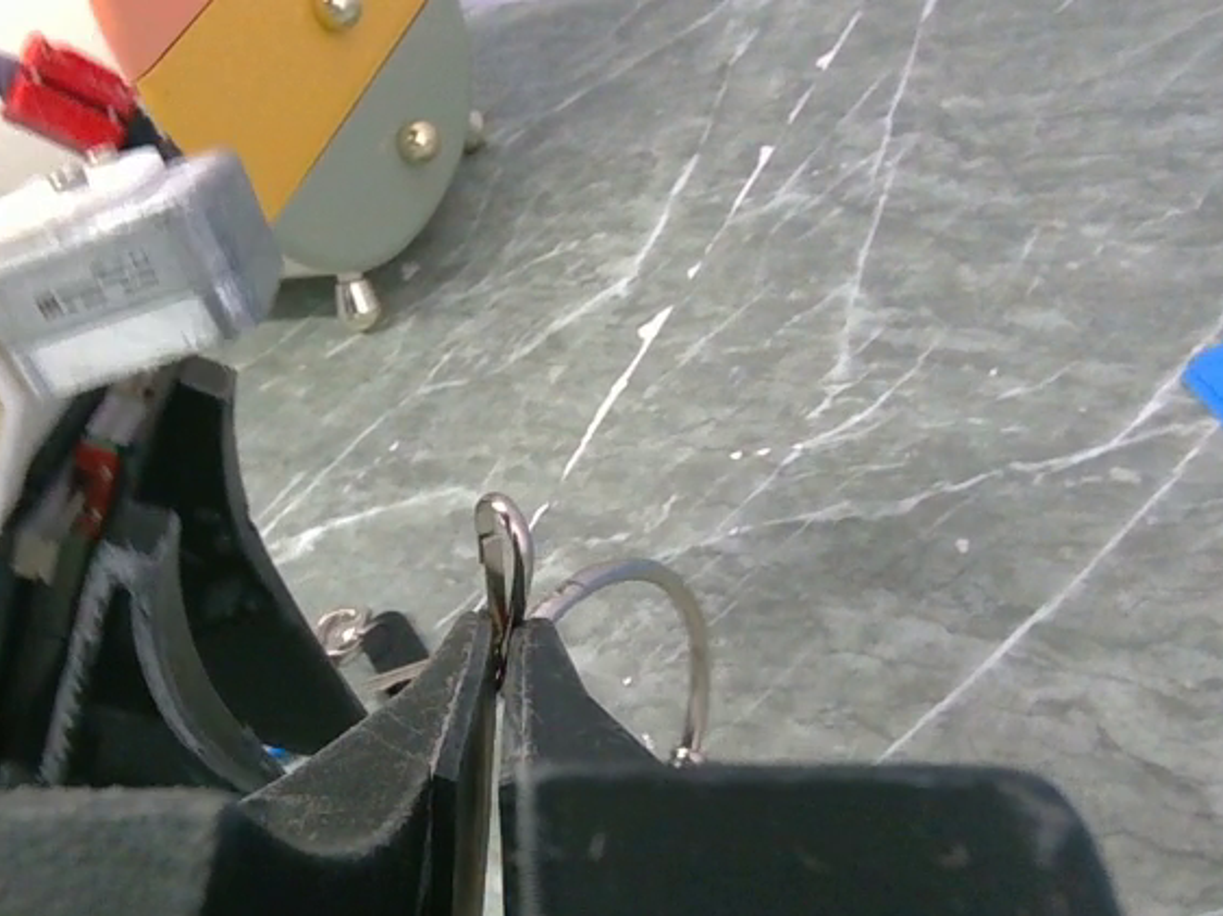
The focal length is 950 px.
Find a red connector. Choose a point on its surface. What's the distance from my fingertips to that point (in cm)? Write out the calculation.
Where the fingertips would meet: pixel (509, 636), depth ~ 14.9 cm
Red connector: pixel (70, 98), depth ~ 16.6 cm
Forward = object depth - fingertip depth = 16.6 - 14.9 = 1.7 cm
Right of the fingertips ~ -7.9 cm
Down from the fingertips ~ -9.3 cm
Total distance = sqrt(forward**2 + right**2 + down**2) = sqrt(1.7**2 + (-7.9)**2 + (-9.3)**2) = 12.3 cm
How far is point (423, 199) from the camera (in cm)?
52.1
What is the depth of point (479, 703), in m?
0.106
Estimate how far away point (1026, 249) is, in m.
0.370
